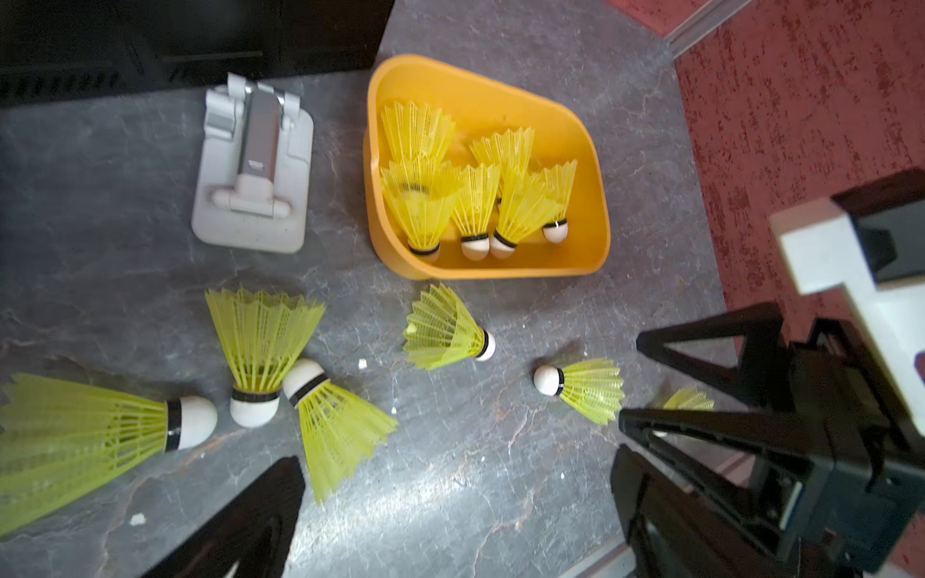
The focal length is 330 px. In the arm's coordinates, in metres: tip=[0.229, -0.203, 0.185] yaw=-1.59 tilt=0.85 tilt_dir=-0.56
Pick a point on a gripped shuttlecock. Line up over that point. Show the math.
Gripped shuttlecock: pixel (82, 432)
Where the gripper would land: (353, 415)
Offset right in the picture ≈ -0.121 m
Offset up in the picture ≈ 0.001 m
Picture right, in the arm's axes = (cos(yaw), sin(yaw)) = (cos(-1.59), sin(-1.59)) = (-0.019, -1.000)
Picture up, in the arm's axes = (-sin(yaw), cos(yaw)) = (1.000, -0.019)
Move = offset right * picture right + offset up * picture up = -0.121 * (-0.019, -1.000) + 0.001 * (1.000, -0.019) = (0.003, 0.121) m
Target = tip + move = (0.229, -0.203) + (0.003, 0.121) = (0.232, -0.082) m
Distance to move = sqrt(0.003^2 + 0.121^2) = 0.121 m
Lined up before the move (within 0.02 m)? 0.121 >= 0.02, so no
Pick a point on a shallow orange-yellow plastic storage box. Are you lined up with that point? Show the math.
Shallow orange-yellow plastic storage box: pixel (489, 107)
Where the gripper would land: (353, 415)
Offset right in the picture ≈ 0.106 m
Offset up in the picture ≈ 0.251 m
Picture right, in the arm's axes = (cos(yaw), sin(yaw)) = (cos(-1.59), sin(-1.59)) = (-0.019, -1.000)
Picture up, in the arm's axes = (-sin(yaw), cos(yaw)) = (1.000, -0.019)
Move = offset right * picture right + offset up * picture up = 0.106 * (-0.019, -1.000) + 0.251 * (1.000, -0.019) = (0.249, -0.111) m
Target = tip + move = (0.229, -0.203) + (0.249, -0.111) = (0.478, -0.314) m
Distance to move = sqrt(0.249^2 + (-0.111)^2) = 0.273 m
Lined up (within 0.02 m)? 0.273 >= 0.02, so no
